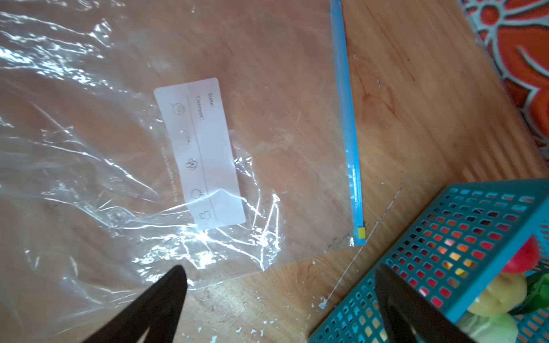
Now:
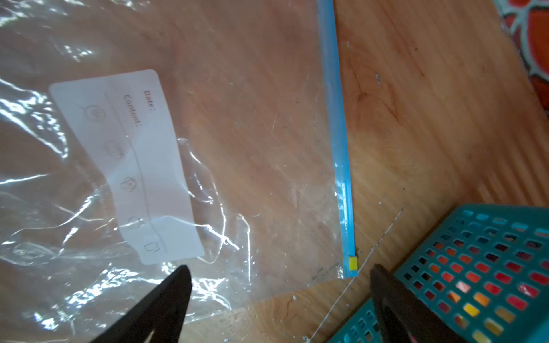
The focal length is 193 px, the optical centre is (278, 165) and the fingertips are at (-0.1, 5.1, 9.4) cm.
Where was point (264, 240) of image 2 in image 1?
[290, 212]
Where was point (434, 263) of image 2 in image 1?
[428, 229]
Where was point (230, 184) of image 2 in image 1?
[265, 166]
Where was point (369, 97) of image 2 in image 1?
[372, 98]
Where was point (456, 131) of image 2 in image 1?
[443, 124]
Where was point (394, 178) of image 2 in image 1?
[393, 163]
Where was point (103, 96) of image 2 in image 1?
[185, 97]
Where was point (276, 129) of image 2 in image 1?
[300, 123]
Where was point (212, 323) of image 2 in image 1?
[247, 282]
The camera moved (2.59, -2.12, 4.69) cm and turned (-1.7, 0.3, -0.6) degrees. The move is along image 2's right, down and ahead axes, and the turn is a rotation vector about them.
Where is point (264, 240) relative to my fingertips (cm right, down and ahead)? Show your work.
In image 1: (290, 212)
Lens distortion: small
Without the rotation = (290, 212) rotated by (1.7, -0.3, 0.6) degrees = (288, 206)
Shift in y = 206 − 240 = -34 px
Pixels from centre = 206 − 165 = 41 px
Depth = (focal length × move down − pixels from centre × move ahead) / shift = (193 × (-2.12) − 41 × 4.69) / (-34) = (-409.16 − 192.29) / (-34) = -601.45 / (-34) = 17.7 cm
Right of the camera ≈ -1.3 cm
Down from the camera ≈ 6.5 cm
From the fingertips = (right, down, depth) − fingertips = (-1.3, 6.5, 17.7) − (-0.1, 5.1, 9.4) = (-1.2, 1.4, 8.3) cm
Between the fingers? no
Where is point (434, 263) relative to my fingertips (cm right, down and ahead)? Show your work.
In image 1: (428, 229)
Lens distortion: small
Without the rotation = (428, 229) rotated by (1.7, -0.3, 0.6) degrees = (424, 224)
Shift in y = 224 − 263 = -39 px
Pixels from centre = 224 − 165 = 59 px
Depth = (focal length × move down − pixels from centre × move ahead) / shift = (193 × (-2.12) − 59 × 4.69) / (-39) = (-409.16 − 276.71) / (-39) = -685.87 / (-39) = 17.6 cm
Right of the camera ≈ 14.3 cm
Down from the camera ≈ 8.4 cm
From the fingertips = (right, down, depth) − fingertips = (14.3, 8.4, 17.6) − (-0.1, 5.1, 9.4) = (14.4, 3.3, 8.2) cm
Between the fingers? no
